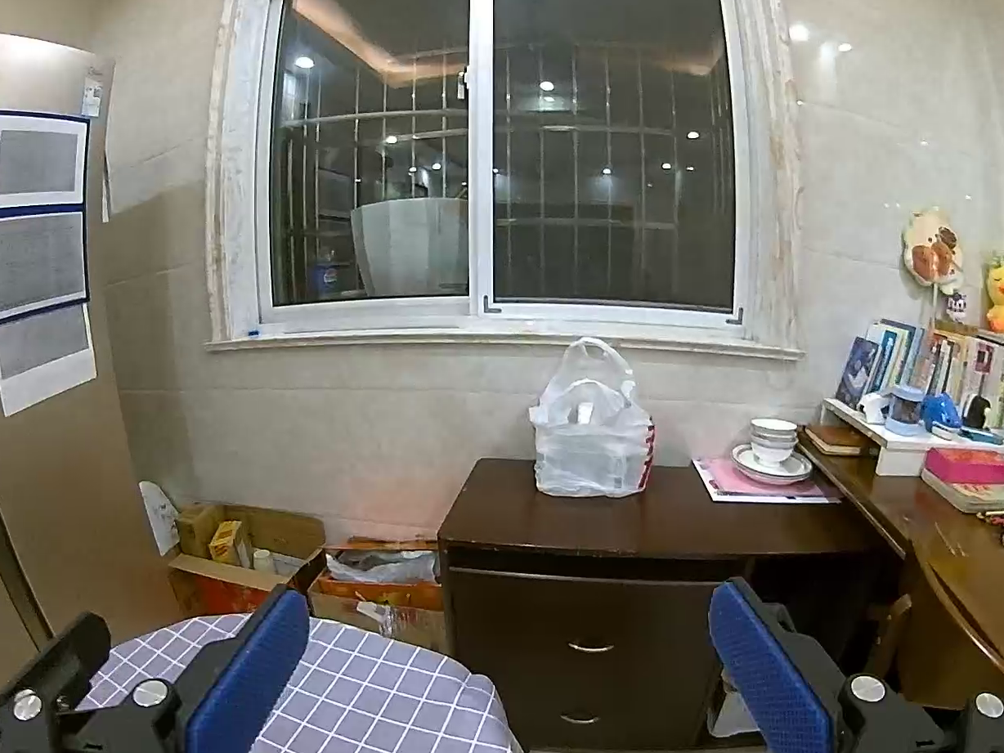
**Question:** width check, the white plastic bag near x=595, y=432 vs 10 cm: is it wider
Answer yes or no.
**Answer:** yes

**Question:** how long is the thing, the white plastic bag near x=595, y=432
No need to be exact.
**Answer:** about 36 cm

